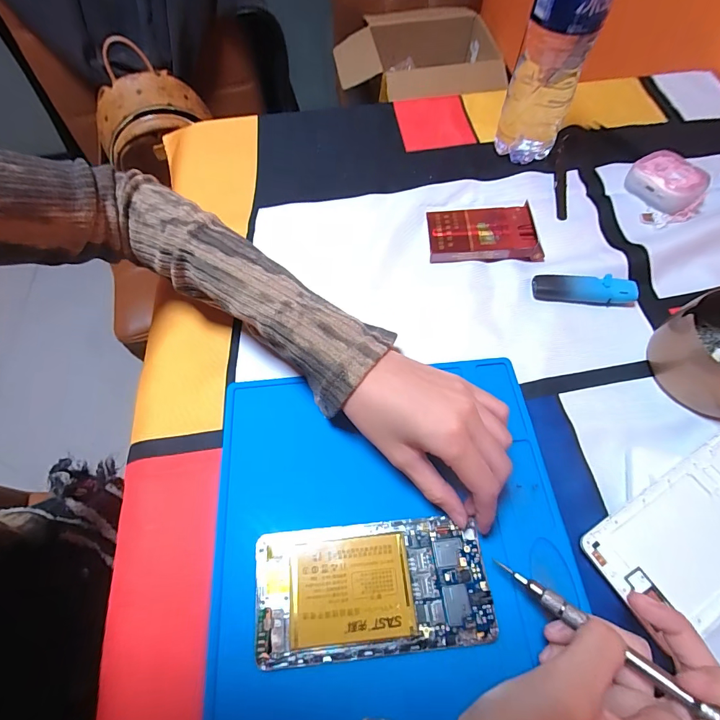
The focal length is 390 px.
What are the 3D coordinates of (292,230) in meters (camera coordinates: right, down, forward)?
(-0.073, -0.140, 0.421)

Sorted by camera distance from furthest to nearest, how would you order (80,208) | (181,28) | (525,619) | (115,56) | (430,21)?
(430,21) → (181,28) → (115,56) → (80,208) → (525,619)

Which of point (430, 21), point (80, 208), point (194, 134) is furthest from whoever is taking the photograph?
point (430, 21)

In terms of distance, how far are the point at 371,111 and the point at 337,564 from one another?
526 millimetres

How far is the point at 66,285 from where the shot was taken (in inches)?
44.32

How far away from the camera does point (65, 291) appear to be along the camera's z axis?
113.2cm

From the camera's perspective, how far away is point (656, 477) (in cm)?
26.0

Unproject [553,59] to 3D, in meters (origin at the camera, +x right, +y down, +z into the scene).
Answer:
(0.174, -0.270, 0.354)

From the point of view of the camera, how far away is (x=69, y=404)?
3.854ft

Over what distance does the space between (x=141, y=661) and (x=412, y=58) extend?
4.326ft

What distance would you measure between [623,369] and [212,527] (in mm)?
335

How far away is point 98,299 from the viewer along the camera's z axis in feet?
3.755

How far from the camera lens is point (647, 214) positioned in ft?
1.301

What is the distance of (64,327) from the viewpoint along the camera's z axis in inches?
45.65

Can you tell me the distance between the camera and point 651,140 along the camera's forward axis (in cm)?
46.2

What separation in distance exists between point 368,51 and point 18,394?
137.9cm

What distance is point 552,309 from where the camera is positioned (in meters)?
0.344

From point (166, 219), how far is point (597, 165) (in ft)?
1.476

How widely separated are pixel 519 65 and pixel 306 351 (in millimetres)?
363

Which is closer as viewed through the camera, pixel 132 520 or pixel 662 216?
pixel 132 520

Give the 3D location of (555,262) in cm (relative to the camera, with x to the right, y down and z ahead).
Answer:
(18.1, -9.0, 36.3)

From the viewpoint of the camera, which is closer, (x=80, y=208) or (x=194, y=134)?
(x=80, y=208)

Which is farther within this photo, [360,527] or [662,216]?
[662,216]
